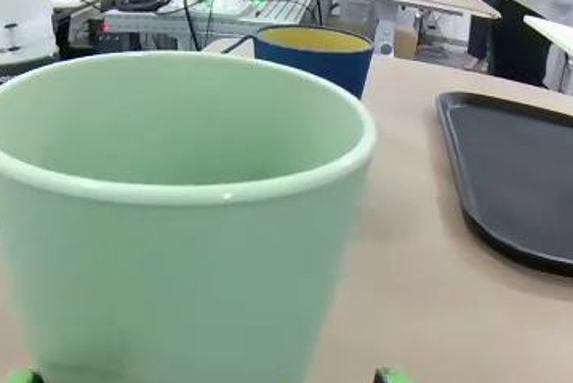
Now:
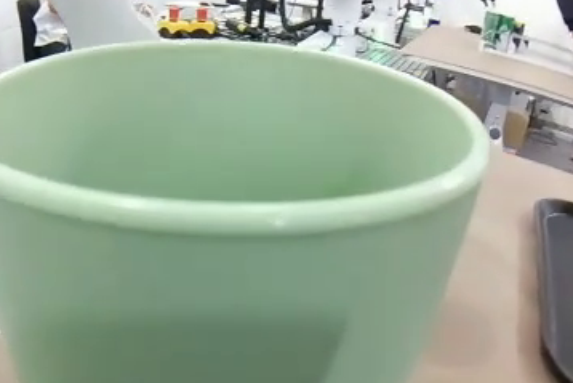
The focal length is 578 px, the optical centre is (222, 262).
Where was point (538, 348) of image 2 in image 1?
[462, 219]
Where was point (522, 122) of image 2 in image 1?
[411, 38]
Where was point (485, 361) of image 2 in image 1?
[413, 235]
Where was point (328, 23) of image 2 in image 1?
out of view
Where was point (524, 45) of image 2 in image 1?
out of view
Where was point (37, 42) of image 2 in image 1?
out of view
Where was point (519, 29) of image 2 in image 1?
out of view
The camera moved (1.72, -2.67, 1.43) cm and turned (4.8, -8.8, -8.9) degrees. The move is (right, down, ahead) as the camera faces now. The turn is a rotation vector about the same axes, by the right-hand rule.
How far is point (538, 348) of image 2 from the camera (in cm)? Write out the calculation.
Same point in image 1: (462, 219)
Lens distortion: too large to triangulate
Depth by eye: about 35.8 cm
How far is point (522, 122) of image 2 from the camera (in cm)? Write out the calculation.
Same point in image 1: (411, 38)
Lens distortion: too large to triangulate
Depth by eye: about 310.7 cm
